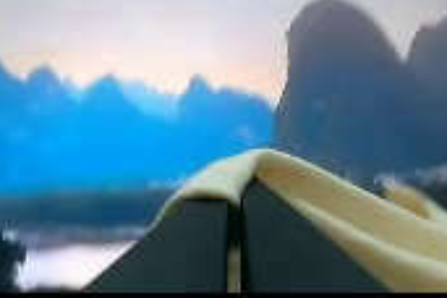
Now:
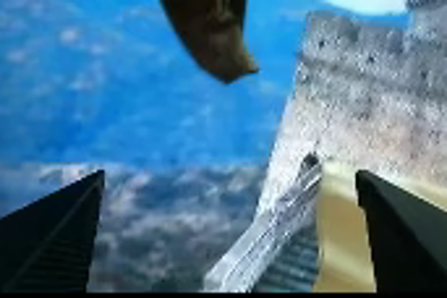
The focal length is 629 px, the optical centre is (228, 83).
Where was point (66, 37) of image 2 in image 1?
out of view
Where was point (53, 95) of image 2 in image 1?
out of view
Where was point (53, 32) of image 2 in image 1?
out of view
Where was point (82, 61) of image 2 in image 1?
out of view
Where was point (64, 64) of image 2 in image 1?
out of view
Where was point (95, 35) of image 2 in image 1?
out of view
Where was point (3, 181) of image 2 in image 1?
out of view
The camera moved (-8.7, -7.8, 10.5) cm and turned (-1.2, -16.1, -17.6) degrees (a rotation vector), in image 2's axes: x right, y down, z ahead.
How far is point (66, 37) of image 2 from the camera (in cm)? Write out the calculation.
Match in image 1: out of view, so can't triangulate
Estimated depth ≈ 62.0 cm
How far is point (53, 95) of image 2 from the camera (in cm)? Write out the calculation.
Match in image 1: out of view, so can't triangulate
Estimated depth ≈ 59.3 cm
